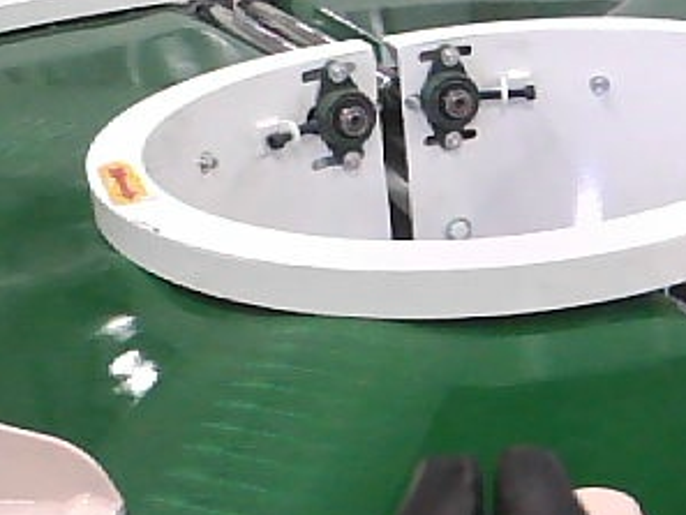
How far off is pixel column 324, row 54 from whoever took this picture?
Depth: 110.1 centimeters.
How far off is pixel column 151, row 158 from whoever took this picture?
Depth: 88.9 centimeters.
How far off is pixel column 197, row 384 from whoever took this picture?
Depth: 62.2 centimeters.
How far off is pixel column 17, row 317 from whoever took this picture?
Depth: 72.2 centimeters.
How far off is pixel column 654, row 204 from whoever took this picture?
Depth: 111.7 centimeters.
